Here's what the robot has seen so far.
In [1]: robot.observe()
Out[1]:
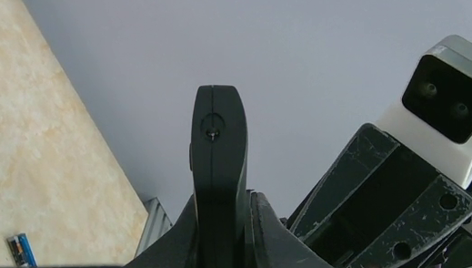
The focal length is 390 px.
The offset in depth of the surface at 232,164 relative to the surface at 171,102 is -27 inches.
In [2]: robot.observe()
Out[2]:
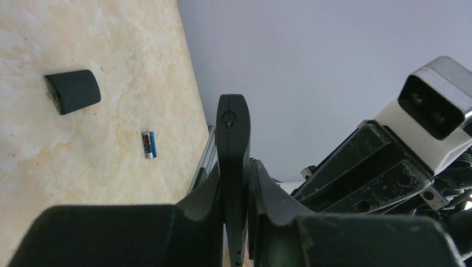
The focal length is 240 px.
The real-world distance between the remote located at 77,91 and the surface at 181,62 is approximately 14 inches.
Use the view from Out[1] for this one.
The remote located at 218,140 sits 4 inches from the camera.
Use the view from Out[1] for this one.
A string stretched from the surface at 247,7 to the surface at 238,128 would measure 26 inches.
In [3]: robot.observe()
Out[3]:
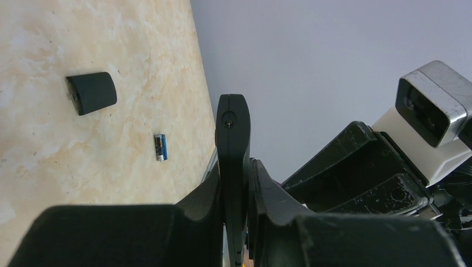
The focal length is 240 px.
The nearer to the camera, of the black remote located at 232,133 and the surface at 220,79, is the black remote located at 232,133.
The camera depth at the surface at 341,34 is 25 inches.
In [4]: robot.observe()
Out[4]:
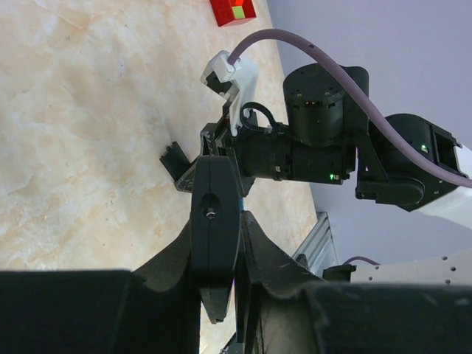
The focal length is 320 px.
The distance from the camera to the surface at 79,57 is 13 inches.
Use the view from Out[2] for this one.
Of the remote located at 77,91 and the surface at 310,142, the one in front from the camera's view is the remote located at 77,91.
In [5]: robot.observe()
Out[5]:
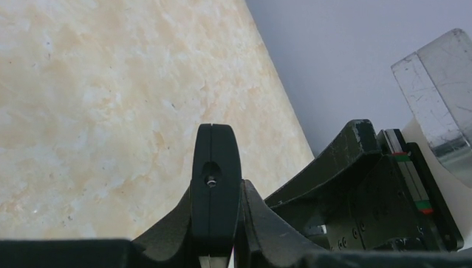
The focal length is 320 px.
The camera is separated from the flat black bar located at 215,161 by 3 inches.
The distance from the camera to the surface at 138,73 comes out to 15 inches.
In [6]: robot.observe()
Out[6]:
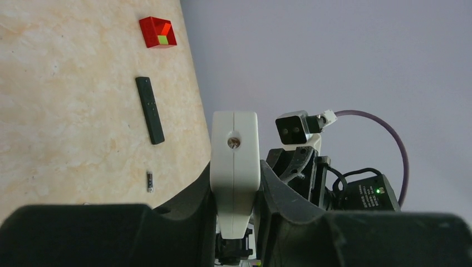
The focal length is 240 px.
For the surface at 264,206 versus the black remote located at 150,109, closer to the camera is the surface at 264,206.
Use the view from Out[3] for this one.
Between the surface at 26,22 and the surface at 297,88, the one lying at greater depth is the surface at 297,88.
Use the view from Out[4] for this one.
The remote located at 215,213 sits 3 inches from the camera.
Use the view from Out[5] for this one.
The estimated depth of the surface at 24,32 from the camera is 11 inches.
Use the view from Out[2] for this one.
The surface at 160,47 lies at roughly 18 inches from the camera.
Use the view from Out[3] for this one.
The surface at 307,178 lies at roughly 8 inches from the camera.
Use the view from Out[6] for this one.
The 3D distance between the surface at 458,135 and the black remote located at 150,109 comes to 34 inches.
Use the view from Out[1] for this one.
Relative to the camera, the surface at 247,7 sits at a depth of 28 inches.
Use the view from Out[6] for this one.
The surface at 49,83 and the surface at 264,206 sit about 15 inches from each other.
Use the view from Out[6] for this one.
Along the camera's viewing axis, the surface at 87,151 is 15 inches out.
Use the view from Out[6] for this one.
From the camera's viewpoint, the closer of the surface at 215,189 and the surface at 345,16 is the surface at 215,189.
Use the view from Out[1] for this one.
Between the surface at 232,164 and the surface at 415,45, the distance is 30 inches.
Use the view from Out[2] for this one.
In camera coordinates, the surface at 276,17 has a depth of 25 inches.
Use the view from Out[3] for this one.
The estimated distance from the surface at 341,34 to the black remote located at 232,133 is 26 inches.
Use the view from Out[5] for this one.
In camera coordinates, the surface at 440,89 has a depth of 4 inches.
